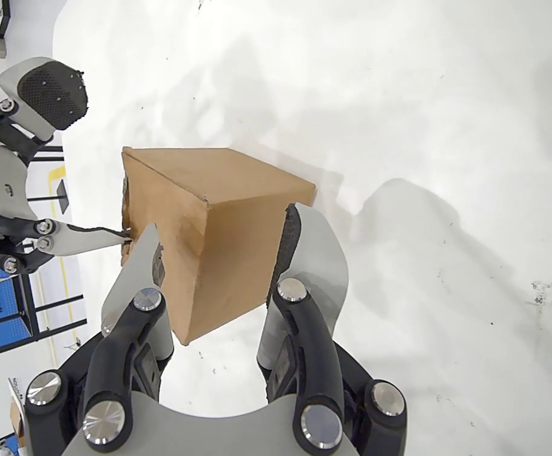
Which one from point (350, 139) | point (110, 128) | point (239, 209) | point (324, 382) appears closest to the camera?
point (324, 382)

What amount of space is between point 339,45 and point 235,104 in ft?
0.259

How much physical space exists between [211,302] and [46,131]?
171mm

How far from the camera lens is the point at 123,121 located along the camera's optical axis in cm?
29.7

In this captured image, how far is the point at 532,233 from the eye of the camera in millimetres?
120

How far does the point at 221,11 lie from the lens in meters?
0.193

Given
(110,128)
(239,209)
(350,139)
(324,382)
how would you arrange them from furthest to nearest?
(110,128) → (350,139) → (239,209) → (324,382)

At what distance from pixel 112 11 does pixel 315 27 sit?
0.860 feet

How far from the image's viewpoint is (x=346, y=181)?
0.162 metres

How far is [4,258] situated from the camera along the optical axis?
0.482 feet

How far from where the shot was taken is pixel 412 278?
0.150m

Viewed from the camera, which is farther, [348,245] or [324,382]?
[348,245]

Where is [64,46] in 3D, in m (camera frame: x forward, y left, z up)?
(0.369, 0.309, 0.268)

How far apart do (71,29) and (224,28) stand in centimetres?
31.9

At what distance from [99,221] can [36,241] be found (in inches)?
9.83

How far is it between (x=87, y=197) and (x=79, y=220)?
60 millimetres

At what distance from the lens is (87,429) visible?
0.049 meters

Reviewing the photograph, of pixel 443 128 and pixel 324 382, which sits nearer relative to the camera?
pixel 324 382

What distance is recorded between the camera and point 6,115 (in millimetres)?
146

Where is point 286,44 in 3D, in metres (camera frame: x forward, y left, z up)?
(0.169, -0.005, 0.107)

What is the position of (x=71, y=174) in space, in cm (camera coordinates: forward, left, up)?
(42.3, 33.6, 8.6)

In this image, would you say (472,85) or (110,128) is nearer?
(472,85)

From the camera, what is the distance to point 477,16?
11.7cm
